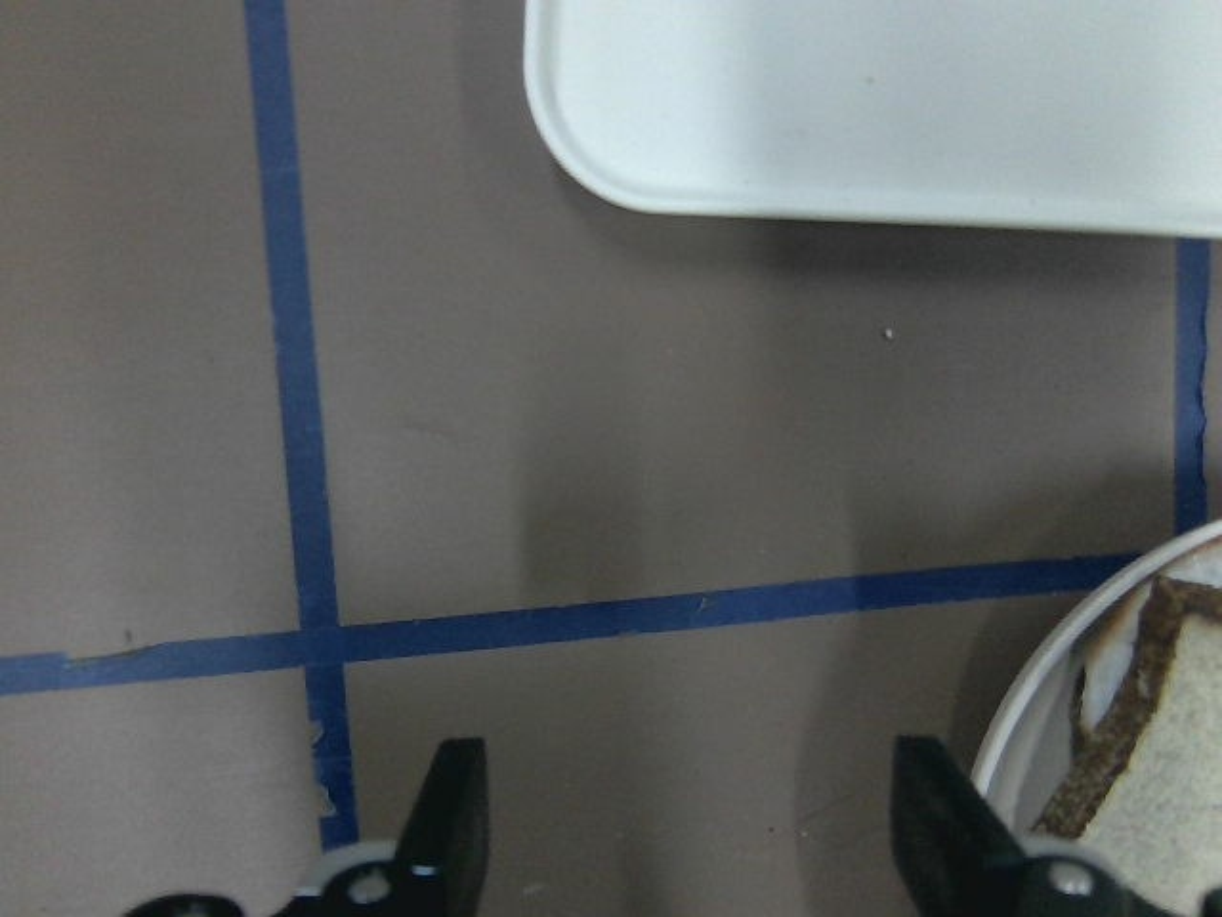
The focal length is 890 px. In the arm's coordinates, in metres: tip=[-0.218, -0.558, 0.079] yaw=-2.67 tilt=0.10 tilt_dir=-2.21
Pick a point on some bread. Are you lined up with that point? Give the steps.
Bread: pixel (1138, 797)
Spot straight below the gripper: (637, 656)
Offset right in the picture ≈ 0.117 m
Offset up in the picture ≈ -0.030 m
Picture right, in the arm's axes = (cos(yaw), sin(yaw)) = (cos(-2.67), sin(-2.67)) = (-0.891, -0.454)
Picture up, in the arm's axes = (-sin(yaw), cos(yaw)) = (0.454, -0.891)
Move = offset right · picture right + offset up · picture up = 0.117 · (-0.891, -0.454) + (-0.030) · (0.454, -0.891) = (-0.118, -0.026) m
New position = tip + move = (-0.218, -0.558) + (-0.118, -0.026) = (-0.336, -0.584) m
Length of the move = √((-0.118)² + (-0.026)²) = 0.121 m
Lined up (within 0.02 m)? 0.121 ≥ 0.02, so no
